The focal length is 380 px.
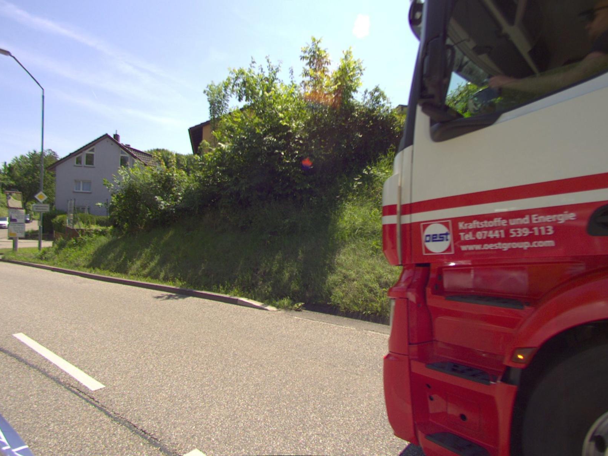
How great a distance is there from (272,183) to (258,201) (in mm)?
706

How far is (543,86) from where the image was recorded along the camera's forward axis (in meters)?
1.91

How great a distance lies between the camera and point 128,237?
14.4 meters

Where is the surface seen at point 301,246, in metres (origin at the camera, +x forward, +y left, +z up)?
(9.22, 0.07, -0.45)

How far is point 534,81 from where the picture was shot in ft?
6.42

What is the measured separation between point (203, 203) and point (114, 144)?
34031mm

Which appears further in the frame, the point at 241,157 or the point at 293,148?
the point at 241,157

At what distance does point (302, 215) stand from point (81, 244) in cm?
1143

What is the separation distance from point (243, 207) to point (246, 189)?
60 centimetres

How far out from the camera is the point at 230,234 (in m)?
11.3

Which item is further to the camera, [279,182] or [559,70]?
[279,182]

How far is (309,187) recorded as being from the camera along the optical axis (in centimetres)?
1135

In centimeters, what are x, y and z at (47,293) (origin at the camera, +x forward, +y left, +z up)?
(853, 591, -146)

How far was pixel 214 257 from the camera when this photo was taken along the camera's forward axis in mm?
10554

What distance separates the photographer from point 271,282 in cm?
854

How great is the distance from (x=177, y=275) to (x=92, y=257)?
19.0ft

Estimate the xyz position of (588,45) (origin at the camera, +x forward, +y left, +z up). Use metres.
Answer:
(1.72, -1.26, 0.79)

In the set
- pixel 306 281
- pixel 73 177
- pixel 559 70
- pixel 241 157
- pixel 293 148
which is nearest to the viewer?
pixel 559 70

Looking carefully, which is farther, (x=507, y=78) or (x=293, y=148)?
(x=293, y=148)

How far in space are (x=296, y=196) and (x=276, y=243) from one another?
7.09ft

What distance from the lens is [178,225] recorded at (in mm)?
13383

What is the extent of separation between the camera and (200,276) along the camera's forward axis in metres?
10.2

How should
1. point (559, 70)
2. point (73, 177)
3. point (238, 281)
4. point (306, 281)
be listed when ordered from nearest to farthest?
1. point (559, 70)
2. point (306, 281)
3. point (238, 281)
4. point (73, 177)
